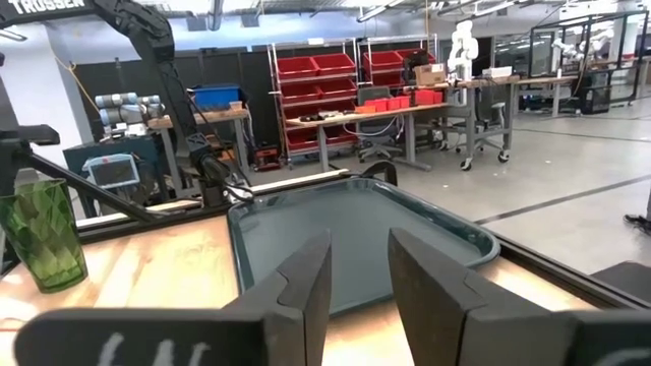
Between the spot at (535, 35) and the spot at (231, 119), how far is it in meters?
approximately 5.21 m
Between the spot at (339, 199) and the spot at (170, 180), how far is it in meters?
approximately 2.42 m
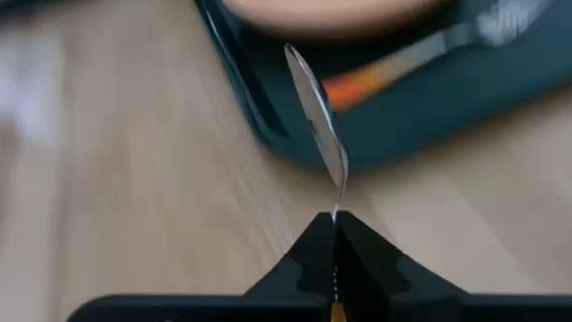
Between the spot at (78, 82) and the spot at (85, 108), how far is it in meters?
approximately 0.04 m
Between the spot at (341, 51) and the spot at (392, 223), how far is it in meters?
approximately 0.15 m
